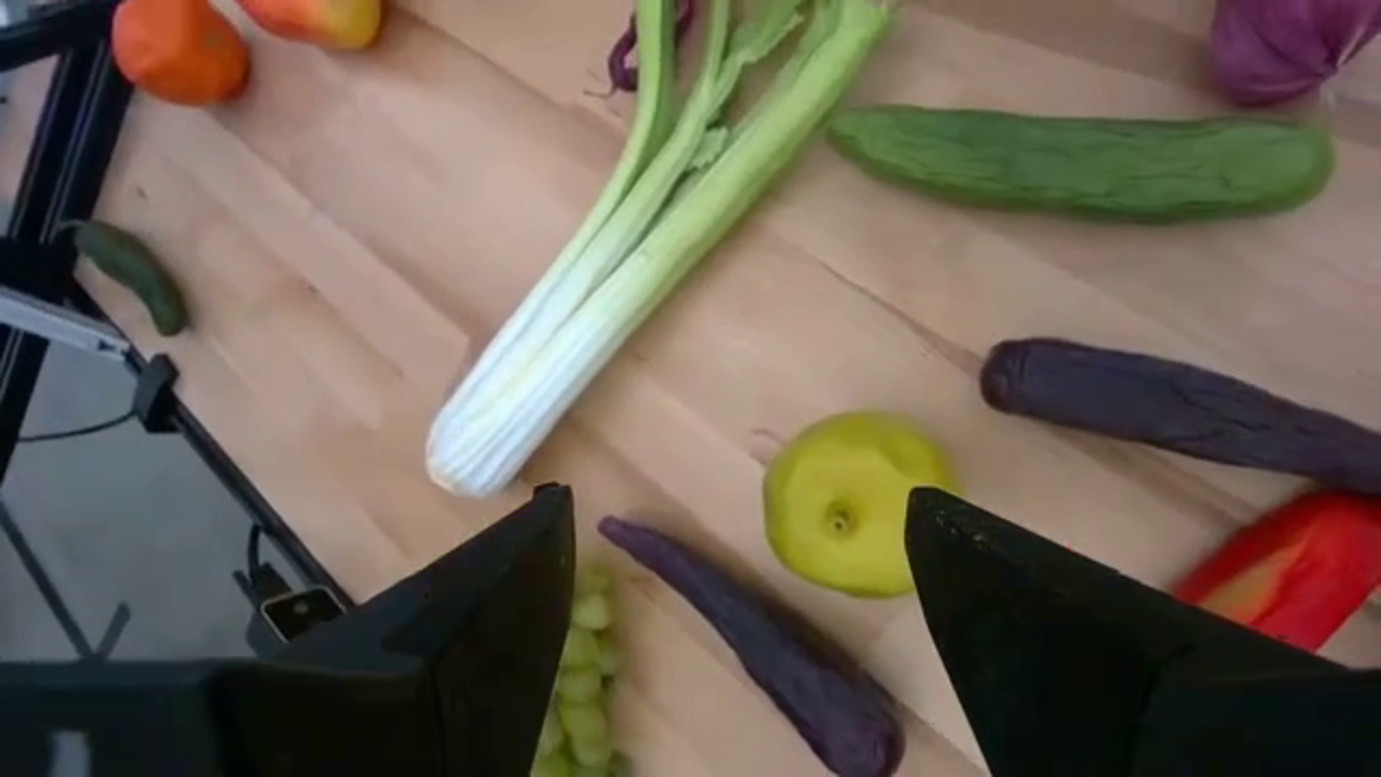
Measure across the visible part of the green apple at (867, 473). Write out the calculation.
Real size ≈ 7.0 cm
Opposite edges: (814, 581), (897, 415)
Size in pixels = √((897 - 814)² + (581 - 415)²) = 186 px
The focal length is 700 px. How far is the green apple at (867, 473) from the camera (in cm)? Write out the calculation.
Depth = focal length × real size / size in pixels = 700 × 7.0 / 186 = 26.3 cm
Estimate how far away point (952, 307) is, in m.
0.293
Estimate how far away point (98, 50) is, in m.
0.539
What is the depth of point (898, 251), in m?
0.303
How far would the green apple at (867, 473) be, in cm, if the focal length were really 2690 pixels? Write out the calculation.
Depth = focal length × real size / size in pixels = 2690 × 7.0 / 186 = 101.2 cm
